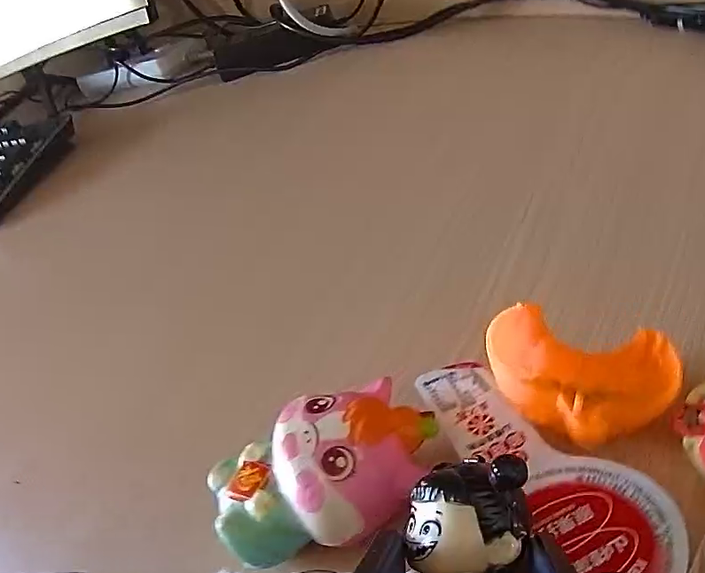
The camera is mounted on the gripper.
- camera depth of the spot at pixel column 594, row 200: 352 millimetres.
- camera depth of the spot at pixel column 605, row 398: 215 millimetres.
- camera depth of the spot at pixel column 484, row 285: 315 millimetres.
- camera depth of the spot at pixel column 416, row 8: 590 millimetres.
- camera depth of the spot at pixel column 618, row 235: 326 millimetres.
